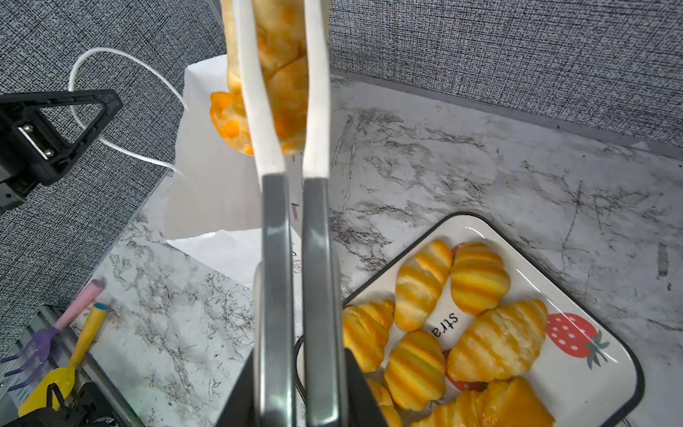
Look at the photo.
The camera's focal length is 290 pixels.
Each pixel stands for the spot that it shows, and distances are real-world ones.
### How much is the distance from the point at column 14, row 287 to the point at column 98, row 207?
19.6 cm

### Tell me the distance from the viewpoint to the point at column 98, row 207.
58.1 cm

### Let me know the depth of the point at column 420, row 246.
46.5 cm

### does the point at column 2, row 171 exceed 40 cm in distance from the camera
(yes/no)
no

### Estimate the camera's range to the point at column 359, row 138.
57.4 cm

